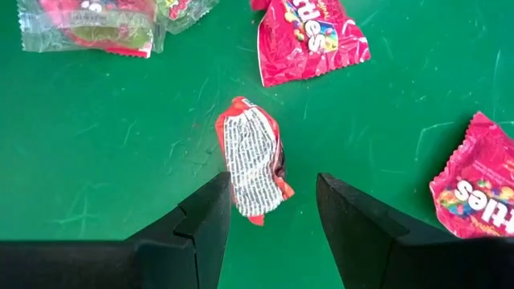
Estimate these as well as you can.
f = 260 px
Question: Compute the distance along the gripper's forward axis from the finger tips to the orange-red packet at <250, 159>. (Unit: cm)
Answer: 3.2 centimetres

Question: How far do I need to slide sideways to line up with the orange-red packet at <250, 159>, in cm?
Answer: 1.3 centimetres to the left

